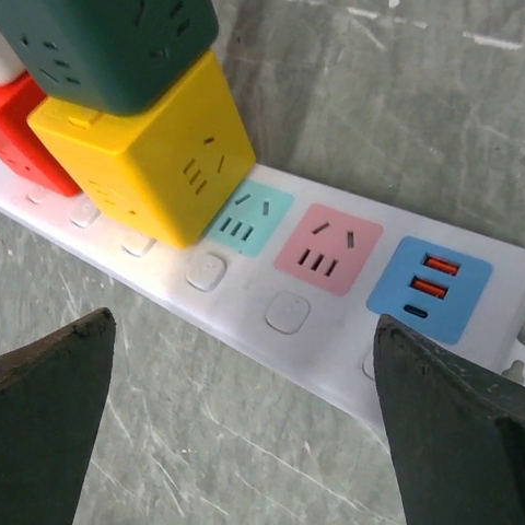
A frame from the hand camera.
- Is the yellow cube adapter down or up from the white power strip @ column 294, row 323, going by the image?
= up
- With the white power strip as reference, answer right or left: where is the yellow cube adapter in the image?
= left
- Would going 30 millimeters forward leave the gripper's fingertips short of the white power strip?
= no
